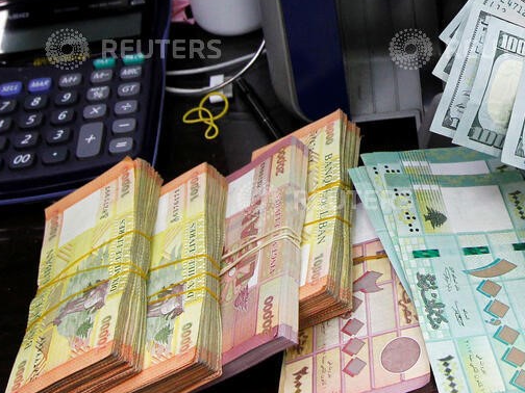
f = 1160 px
Prompt: What depth does the camera see the lebanese pound banknote at (86, 294) at?
(A) 9.9 inches (B) 21.9 inches (C) 4.5 inches (D) 2.1 inches
Response: (B) 21.9 inches

Prompt: Checking: how far is the black pen at (257, 108) from my camera right now?
(A) 27.0 inches (B) 3.9 inches (C) 14.1 inches (D) 7.4 inches
Response: (A) 27.0 inches

Prompt: Which one is deeper in the image, pixel (219, 50) or pixel (189, 247)?
(A) pixel (219, 50) (B) pixel (189, 247)
Response: (A) pixel (219, 50)

Prompt: Quick one: depth of pixel (515, 178)?
(A) 36.1 inches (B) 24.1 inches
Response: (B) 24.1 inches

Prompt: Is the separation between pixel (368, 346) and the camera under 42 inches?
(A) Yes (B) No
Response: (A) Yes

Prompt: Estimate the true distance between the black pen at (257, 108) and the lebanese pound banknote at (86, 294).
(A) 10.4 inches (B) 6.9 inches
Response: (B) 6.9 inches

